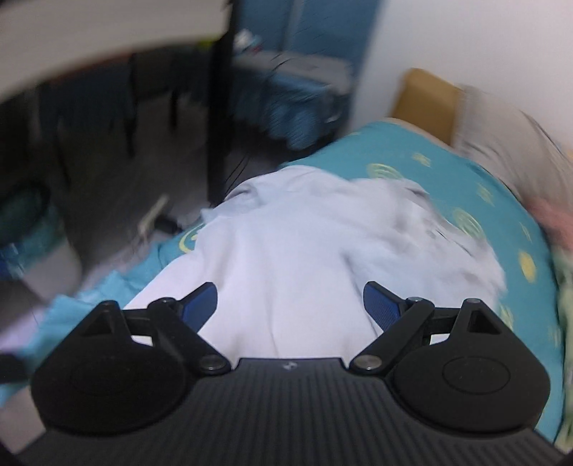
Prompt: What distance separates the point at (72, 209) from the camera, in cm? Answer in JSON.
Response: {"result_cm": 80}

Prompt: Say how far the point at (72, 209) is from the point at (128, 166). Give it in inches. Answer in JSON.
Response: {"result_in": 13}

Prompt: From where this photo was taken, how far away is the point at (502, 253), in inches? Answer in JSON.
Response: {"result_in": 16}

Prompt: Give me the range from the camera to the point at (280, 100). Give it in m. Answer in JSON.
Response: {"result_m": 0.81}

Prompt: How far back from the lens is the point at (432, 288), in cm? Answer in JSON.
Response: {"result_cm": 29}

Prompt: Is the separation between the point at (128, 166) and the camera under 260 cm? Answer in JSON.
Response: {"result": true}

